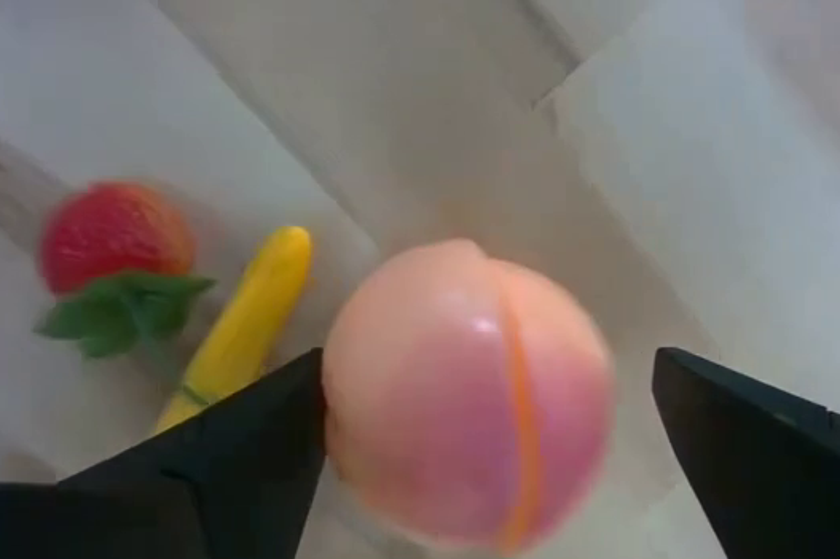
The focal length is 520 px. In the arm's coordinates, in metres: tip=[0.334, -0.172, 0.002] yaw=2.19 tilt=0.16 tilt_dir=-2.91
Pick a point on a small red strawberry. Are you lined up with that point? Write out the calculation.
Small red strawberry: pixel (118, 242)
Spot straight below the gripper: (513, 370)
Error right in the image ≈ -0.072 m
Error up in the image ≈ 0.029 m
Image right, in the arm's axes = (cos(yaw), sin(yaw)) = (cos(2.19), sin(2.19)) = (-0.580, 0.814)
Image up, in the arm's axes = (-sin(yaw), cos(yaw)) = (-0.814, -0.580)
Move = error right · image right + error up · image up = -0.072 · (-0.580, 0.814) + 0.029 · (-0.814, -0.580) = (0.018, -0.075) m
Target = tip + move = (0.334, -0.172) + (0.018, -0.075) = (0.352, -0.247) m
Distance to move = √(0.018² + (-0.075)²) = 0.077 m
Lined up (within 0.02 m)? 0.077 ≥ 0.02, so no
